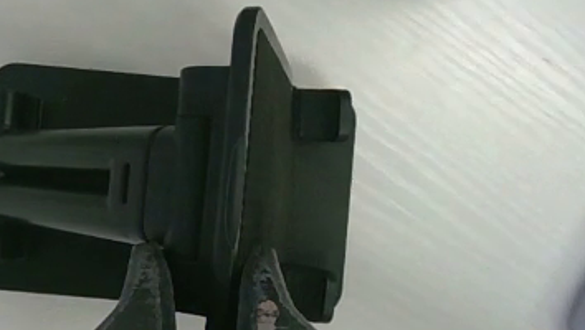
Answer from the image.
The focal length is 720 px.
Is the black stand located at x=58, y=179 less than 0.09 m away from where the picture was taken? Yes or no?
no

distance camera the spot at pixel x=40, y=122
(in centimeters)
21.2 cm

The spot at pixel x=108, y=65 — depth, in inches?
9.2 in

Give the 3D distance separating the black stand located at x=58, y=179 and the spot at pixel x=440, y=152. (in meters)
0.139 m

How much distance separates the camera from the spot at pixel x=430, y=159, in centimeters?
25.9 cm

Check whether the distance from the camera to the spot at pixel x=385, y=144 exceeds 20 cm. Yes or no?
yes

